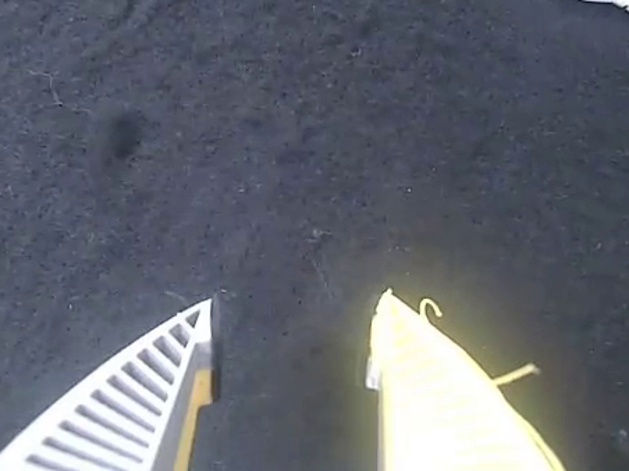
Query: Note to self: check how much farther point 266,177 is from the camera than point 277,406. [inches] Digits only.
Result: 1.1
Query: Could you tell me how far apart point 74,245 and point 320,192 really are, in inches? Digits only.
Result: 3.1
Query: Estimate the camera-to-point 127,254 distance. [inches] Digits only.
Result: 7.5
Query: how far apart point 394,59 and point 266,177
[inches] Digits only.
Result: 2.6
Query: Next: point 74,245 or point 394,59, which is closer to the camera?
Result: point 74,245
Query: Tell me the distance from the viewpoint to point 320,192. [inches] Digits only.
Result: 8.1
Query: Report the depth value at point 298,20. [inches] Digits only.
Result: 9.1
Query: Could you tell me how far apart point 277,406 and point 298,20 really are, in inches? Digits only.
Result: 5.4
